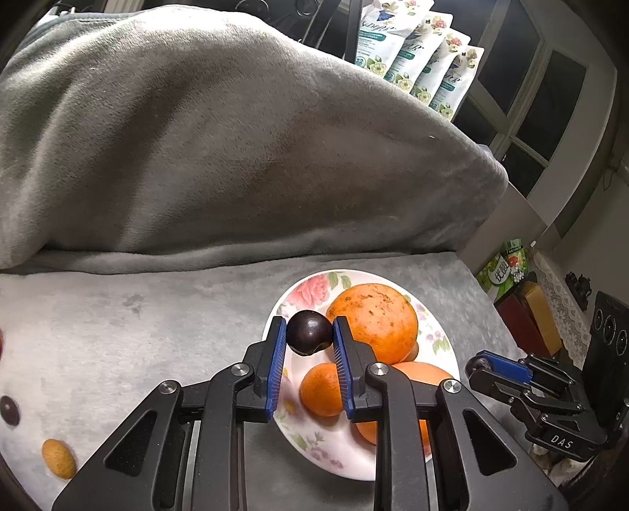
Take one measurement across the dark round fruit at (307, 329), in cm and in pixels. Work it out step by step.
Real size: about 2.3 cm
Opposite edges: (299, 311), (317, 352)
Size in pixels = sqrt((317 - 299)^2 + (352 - 311)^2) = 45 px
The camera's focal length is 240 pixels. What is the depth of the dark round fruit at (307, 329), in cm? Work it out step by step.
Depth = focal length * real size / size in pixels = 240 * 2.3 / 45 = 12.3 cm
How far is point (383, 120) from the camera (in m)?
0.172
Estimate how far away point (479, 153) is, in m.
0.244
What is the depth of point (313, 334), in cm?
11.5
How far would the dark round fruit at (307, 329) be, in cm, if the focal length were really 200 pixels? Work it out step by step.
Depth = focal length * real size / size in pixels = 200 * 2.3 / 45 = 10.2 cm
